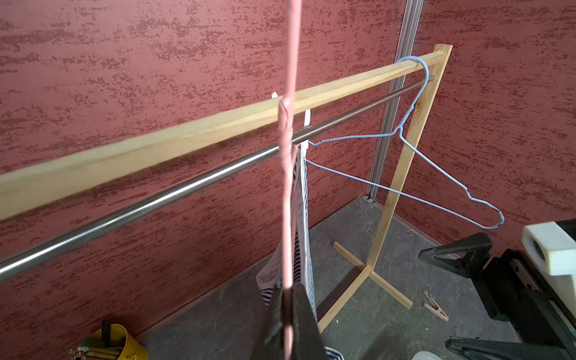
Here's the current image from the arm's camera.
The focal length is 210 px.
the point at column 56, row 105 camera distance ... 300 millimeters.
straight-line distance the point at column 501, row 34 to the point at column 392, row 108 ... 318 millimeters.
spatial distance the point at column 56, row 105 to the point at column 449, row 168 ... 968 millimeters.
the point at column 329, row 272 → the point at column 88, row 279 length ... 608 millimeters.
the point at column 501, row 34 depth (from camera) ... 510 millimeters.
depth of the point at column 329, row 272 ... 699 millimeters.
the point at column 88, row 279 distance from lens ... 442 millimeters.
